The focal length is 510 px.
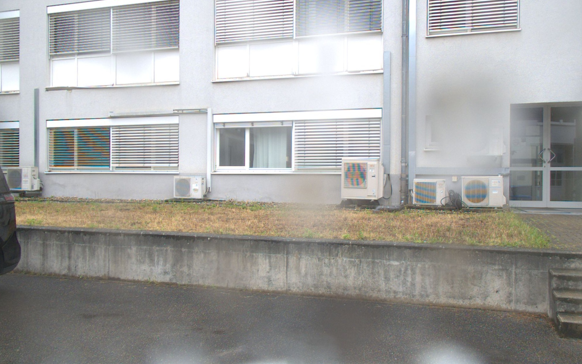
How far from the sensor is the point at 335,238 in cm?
660

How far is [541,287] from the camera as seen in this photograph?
5.50 m

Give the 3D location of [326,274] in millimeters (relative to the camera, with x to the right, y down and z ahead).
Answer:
(446, 1091, 6287)

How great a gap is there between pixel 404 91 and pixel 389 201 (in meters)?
2.36

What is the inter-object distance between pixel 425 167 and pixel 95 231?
694cm

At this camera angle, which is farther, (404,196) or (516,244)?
(404,196)

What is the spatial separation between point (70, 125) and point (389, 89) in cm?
884

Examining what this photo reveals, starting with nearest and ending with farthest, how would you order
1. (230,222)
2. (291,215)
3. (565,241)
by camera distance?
(565,241) < (230,222) < (291,215)

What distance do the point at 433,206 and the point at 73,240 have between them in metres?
6.91

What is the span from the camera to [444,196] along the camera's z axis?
1062cm

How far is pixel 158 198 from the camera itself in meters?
13.3

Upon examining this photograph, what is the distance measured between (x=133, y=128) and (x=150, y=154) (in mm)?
857

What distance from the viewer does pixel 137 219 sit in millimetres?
8801

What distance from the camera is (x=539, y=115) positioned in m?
13.1

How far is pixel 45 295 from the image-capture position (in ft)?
23.5

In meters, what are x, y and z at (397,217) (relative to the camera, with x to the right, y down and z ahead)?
(1.94, 0.62, 9.19)

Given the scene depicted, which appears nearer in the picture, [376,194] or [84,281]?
[84,281]

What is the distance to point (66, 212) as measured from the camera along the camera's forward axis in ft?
35.3

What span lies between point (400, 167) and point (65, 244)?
704 cm

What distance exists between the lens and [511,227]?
7361 mm

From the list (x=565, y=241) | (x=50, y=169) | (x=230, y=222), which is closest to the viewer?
(x=565, y=241)

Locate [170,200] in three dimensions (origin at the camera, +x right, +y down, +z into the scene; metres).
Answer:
(-2.99, 0.45, 12.58)
